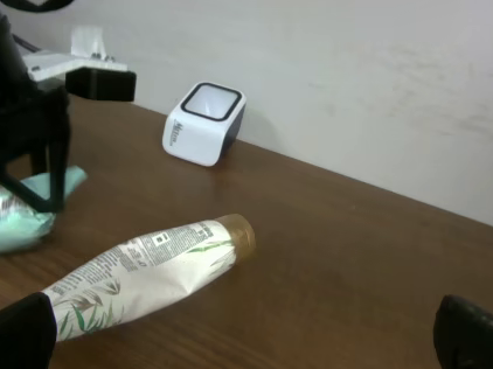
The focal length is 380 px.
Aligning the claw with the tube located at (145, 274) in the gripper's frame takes 74 mm to the left and 119 mm down.
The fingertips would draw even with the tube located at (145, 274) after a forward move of 161 mm.
